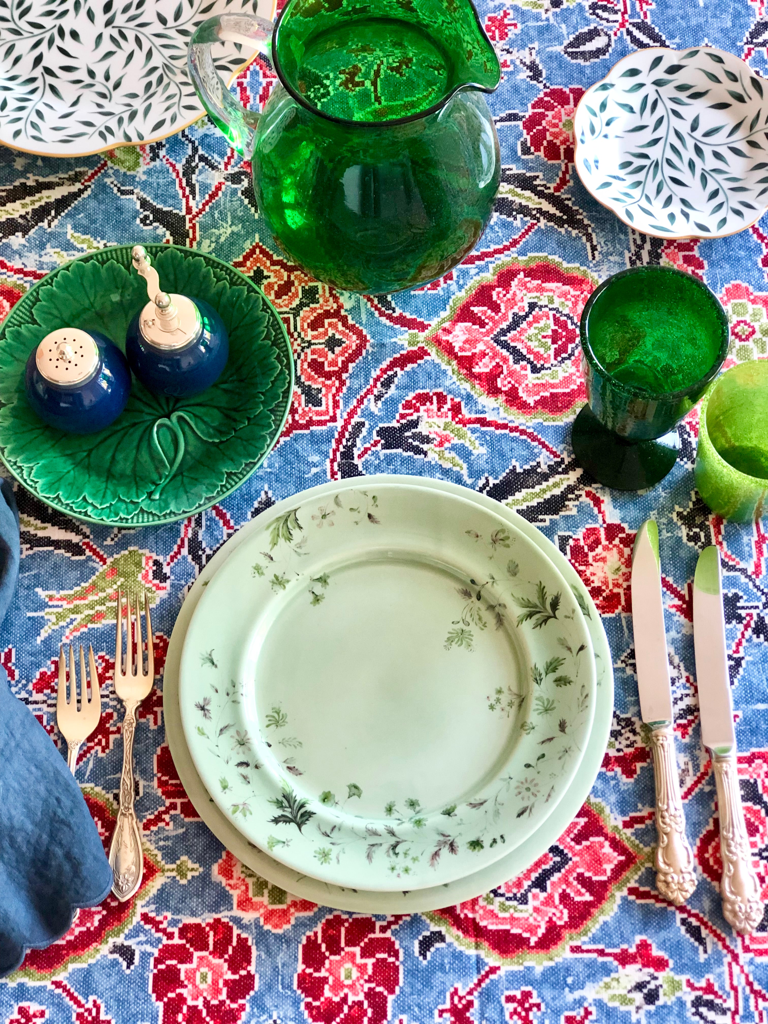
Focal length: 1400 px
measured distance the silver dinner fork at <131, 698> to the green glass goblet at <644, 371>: 0.380 m
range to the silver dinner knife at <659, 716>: 0.839 m
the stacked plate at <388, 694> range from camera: 0.840 m
